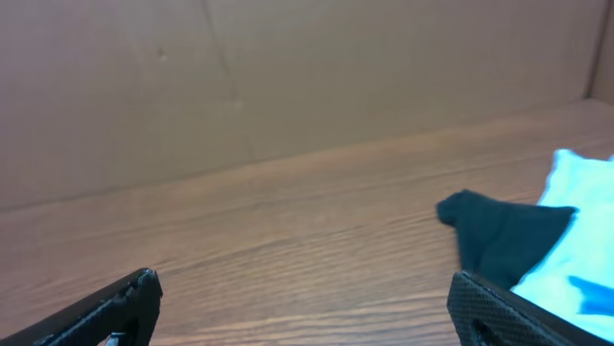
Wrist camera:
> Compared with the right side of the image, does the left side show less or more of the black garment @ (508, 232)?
Less.
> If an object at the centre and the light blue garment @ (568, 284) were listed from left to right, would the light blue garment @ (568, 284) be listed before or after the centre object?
After.
